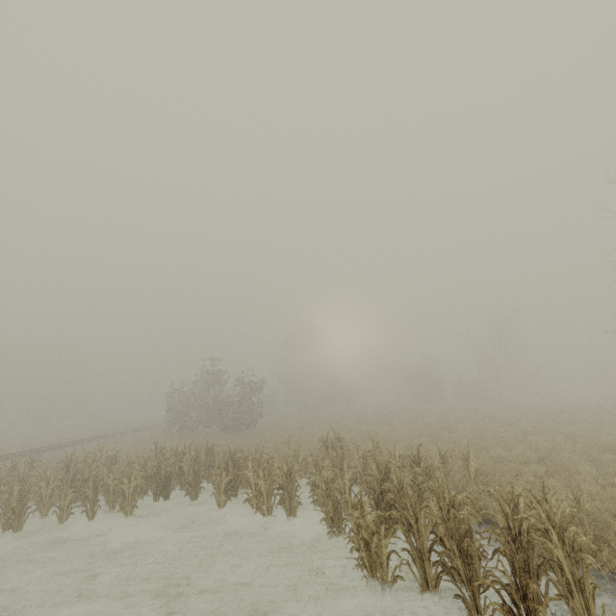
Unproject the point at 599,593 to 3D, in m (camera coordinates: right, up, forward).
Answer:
(4.97, -4.87, 5.25)

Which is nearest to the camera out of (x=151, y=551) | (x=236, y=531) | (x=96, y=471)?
(x=151, y=551)

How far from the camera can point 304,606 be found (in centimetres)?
609

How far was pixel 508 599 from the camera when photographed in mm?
5477

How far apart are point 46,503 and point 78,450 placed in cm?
1556

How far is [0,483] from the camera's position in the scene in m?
11.7

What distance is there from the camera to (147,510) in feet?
37.1

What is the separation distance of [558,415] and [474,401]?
1803cm

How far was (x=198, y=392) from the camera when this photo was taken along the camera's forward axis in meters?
30.2

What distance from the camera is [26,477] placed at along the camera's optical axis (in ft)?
40.9

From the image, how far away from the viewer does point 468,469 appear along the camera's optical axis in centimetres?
883

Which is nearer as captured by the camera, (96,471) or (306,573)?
(306,573)

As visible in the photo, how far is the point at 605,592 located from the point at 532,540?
2027 millimetres

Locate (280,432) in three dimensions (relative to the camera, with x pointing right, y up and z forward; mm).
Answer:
(-2249, -10218, 25250)

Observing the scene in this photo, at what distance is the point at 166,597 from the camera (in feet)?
21.8

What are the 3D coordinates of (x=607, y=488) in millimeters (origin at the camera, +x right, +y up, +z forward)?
(8411, -5063, 8641)

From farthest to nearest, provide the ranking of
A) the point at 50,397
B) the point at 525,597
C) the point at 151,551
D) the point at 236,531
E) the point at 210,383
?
the point at 50,397
the point at 210,383
the point at 236,531
the point at 151,551
the point at 525,597

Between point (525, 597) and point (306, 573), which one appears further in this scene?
point (306, 573)

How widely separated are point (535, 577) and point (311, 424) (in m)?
24.8

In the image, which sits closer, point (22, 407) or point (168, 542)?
point (168, 542)
